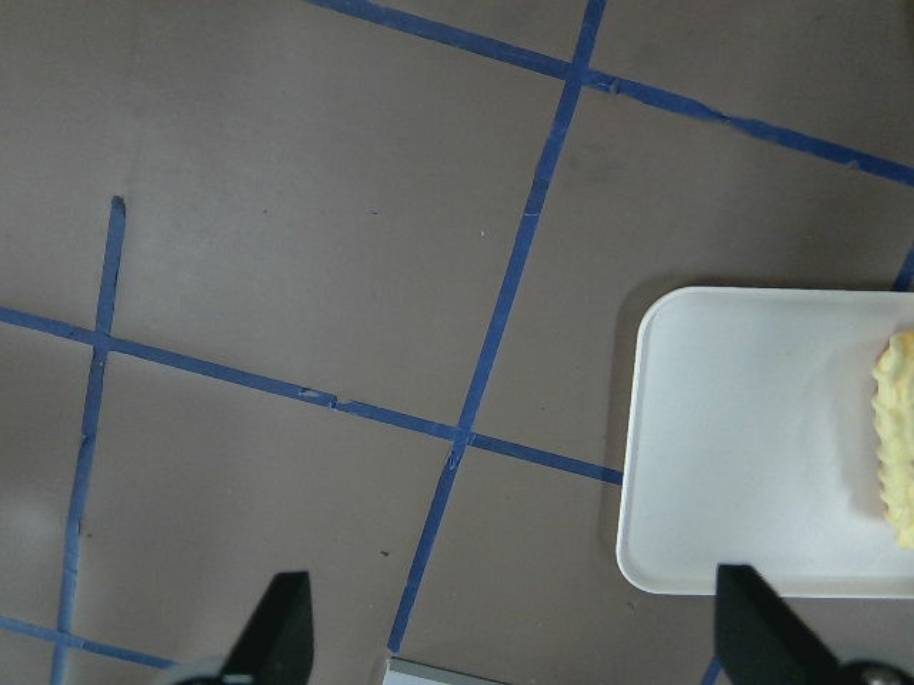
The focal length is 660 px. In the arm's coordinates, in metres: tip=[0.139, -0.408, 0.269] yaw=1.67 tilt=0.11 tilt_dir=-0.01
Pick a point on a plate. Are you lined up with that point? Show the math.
Plate: at (750, 450)
Going straight down, the gripper lands at: (483, 336)
Error right in the image ≈ 0.178 m
Error up in the image ≈ -0.084 m
Image right, in the arm's axes = (cos(yaw), sin(yaw)) = (cos(1.67), sin(1.67)) = (-0.099, 0.995)
Image up, in the arm's axes = (-sin(yaw), cos(yaw)) = (-0.995, -0.099)
Move = error right × image right + error up × image up = 0.178 × (-0.099, 0.995) + (-0.084) × (-0.995, -0.099) = (0.066, 0.185) m
New position = tip + move = (0.139, -0.408) + (0.066, 0.185) = (0.205, -0.223) m
Length of the move = √(0.066² + 0.185²) = 0.196 m
Lined up (within 0.02 m)? 0.196 ≥ 0.02, so no
